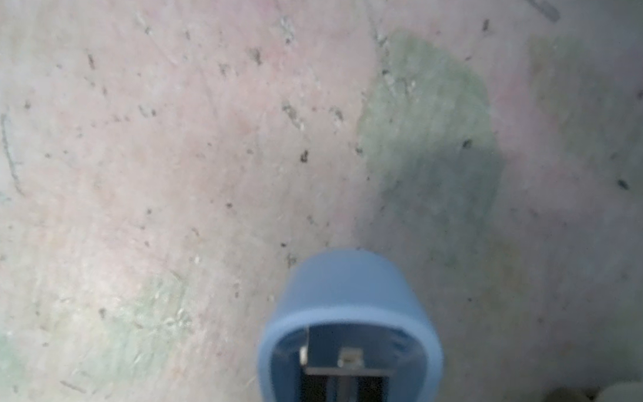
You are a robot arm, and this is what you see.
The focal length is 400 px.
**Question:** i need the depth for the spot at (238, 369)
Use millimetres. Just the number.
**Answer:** 100

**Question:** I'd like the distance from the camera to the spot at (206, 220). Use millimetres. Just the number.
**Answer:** 95

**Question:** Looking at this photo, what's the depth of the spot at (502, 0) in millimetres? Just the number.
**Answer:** 88

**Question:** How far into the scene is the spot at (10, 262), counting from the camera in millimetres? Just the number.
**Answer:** 97

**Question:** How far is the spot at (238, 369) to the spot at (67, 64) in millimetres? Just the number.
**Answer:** 78

